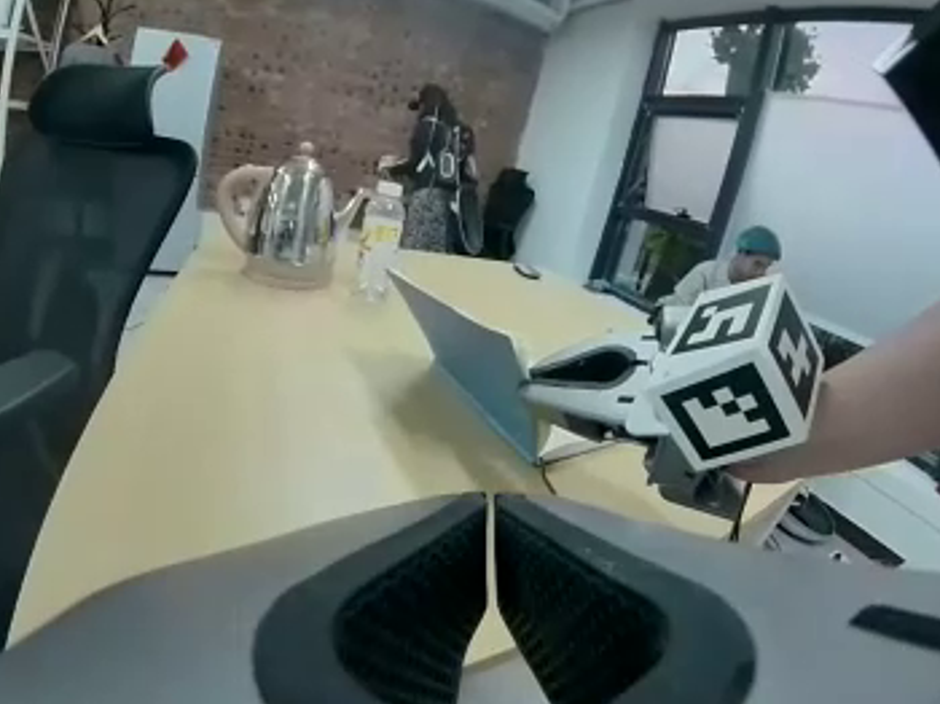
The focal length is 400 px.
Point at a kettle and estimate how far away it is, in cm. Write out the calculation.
Position in the image: (291, 221)
Edges: (276, 168), (328, 280)
Apparent size = √((328 − 276)² + (280 − 168)²) = 123 px
Actual size ≈ 21.0 cm
Depth = focal length × actual size / apparent size = 400 × 21.0 / 123 = 68.3 cm
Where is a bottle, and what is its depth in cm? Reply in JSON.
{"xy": [380, 237], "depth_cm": 64.4}
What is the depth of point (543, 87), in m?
3.598
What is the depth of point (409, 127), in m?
3.294
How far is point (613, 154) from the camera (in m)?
3.055
